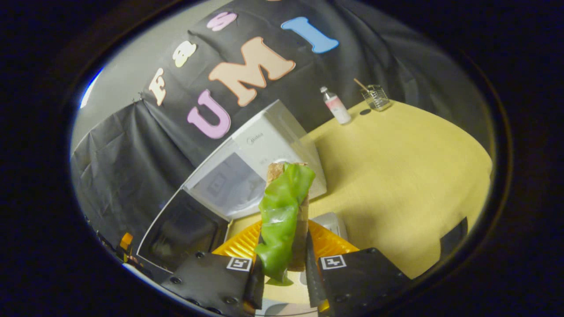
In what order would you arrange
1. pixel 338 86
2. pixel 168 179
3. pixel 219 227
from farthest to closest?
pixel 168 179
pixel 338 86
pixel 219 227

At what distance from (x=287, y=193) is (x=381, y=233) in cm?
19.0

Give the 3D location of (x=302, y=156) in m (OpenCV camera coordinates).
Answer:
(0.039, -0.011, 0.280)

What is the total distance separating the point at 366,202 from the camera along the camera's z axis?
0.741 ft

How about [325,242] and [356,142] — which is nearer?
[325,242]

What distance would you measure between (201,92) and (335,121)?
727mm

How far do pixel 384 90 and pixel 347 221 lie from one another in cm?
70.7

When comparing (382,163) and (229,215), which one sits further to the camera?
(229,215)

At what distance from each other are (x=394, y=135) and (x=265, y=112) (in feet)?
1.092

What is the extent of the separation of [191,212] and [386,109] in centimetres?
78.7

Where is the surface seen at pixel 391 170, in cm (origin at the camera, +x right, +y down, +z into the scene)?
(22.5, 2.0, 23.4)

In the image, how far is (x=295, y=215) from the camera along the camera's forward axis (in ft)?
0.304

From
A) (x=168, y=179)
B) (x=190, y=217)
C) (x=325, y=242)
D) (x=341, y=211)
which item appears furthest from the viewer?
(x=168, y=179)

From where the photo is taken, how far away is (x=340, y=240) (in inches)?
3.43

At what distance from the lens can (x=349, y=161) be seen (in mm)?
352

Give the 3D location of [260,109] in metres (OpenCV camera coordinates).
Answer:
(-0.114, -0.289, 0.650)

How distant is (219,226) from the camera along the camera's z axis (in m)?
0.408

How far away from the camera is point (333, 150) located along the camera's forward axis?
0.443 metres

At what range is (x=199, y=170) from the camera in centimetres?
33.8

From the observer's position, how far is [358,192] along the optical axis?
0.257 m

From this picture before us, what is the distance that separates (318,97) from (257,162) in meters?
0.505

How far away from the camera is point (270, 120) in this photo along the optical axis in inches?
9.19

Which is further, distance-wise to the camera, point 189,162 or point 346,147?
point 189,162
